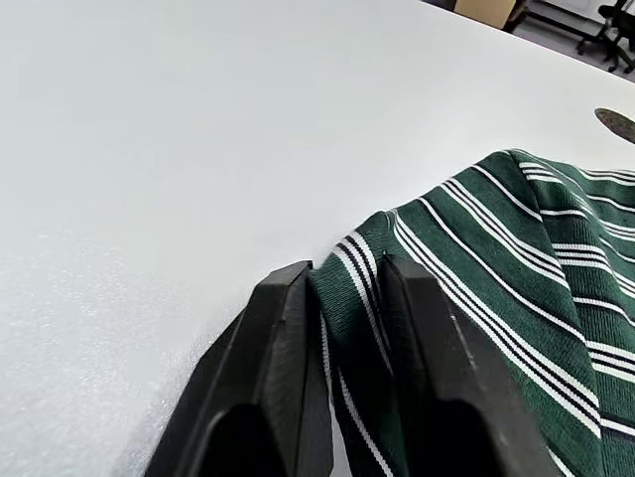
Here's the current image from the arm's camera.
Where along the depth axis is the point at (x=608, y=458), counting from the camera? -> 8.4 centimeters
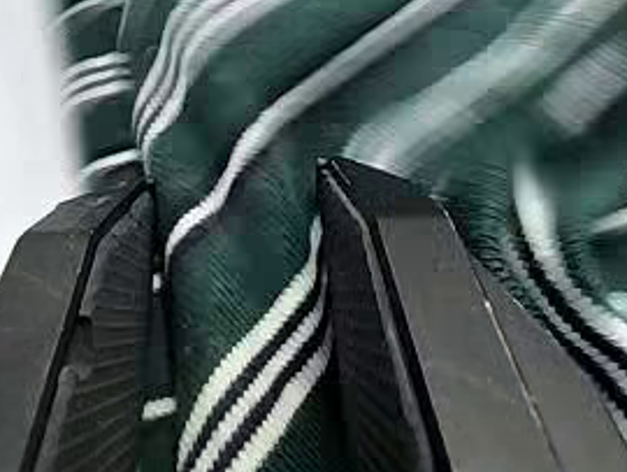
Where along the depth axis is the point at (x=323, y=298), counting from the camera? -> 8.7 centimeters
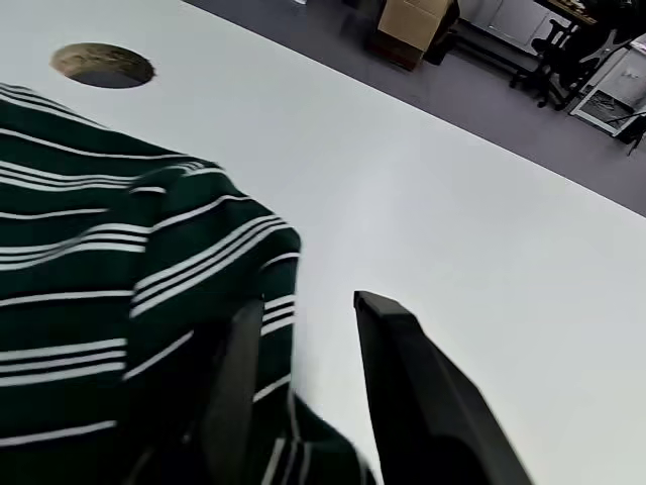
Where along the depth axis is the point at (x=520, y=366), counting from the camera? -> 17.6 centimeters
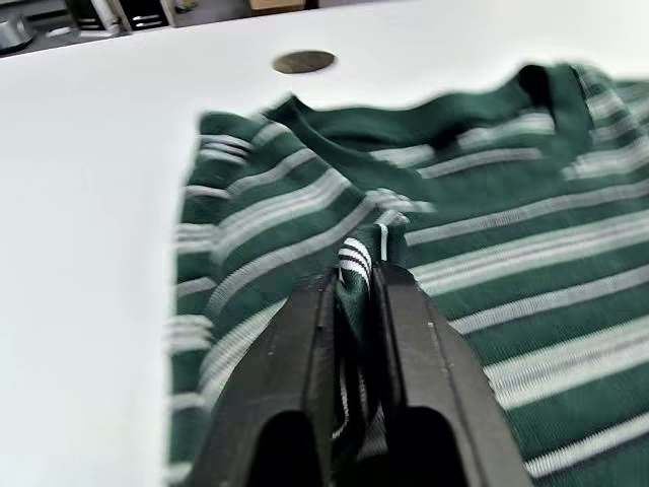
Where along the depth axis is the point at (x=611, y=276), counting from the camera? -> 12.5 centimeters
